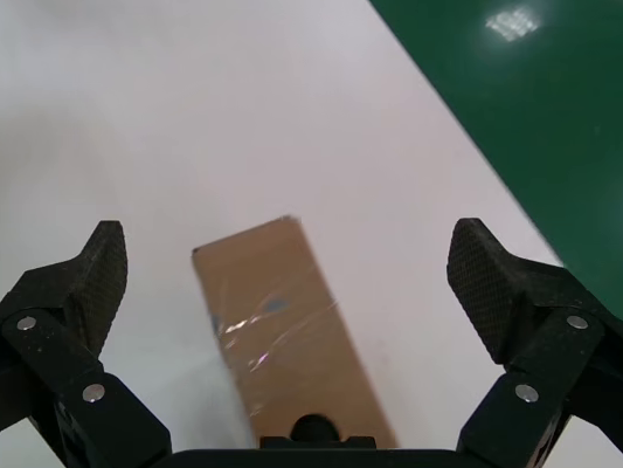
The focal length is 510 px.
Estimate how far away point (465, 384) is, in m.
0.442
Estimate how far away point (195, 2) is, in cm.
62.5
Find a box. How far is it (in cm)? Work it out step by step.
Position in the image: (285, 322)
Endpoints: (231, 375), (344, 325)
Size in pixels = √((344 − 231)² + (375 − 325)²) = 124 px
True size ≈ 5.0 cm
Distance = focal length × true size ÷ size in pixels = 510 × 5.0 ÷ 124 = 20.6 cm
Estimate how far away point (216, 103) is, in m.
0.563
